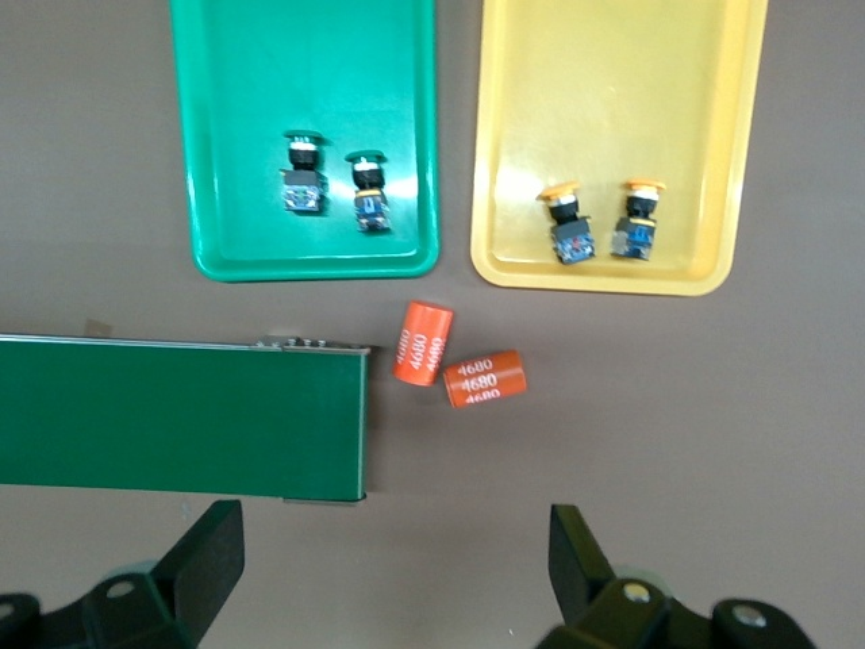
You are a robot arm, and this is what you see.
Is the closest approach of the TCP's axis to the orange cylinder at column 493, row 377 within 4cm? True or false?
Answer:
False.
How far in the gripper's pointing direction does the orange cylinder at column 493, row 377 lie beyond the fingertips? Tell me briefly.
Answer:
37.2cm from the fingertips.
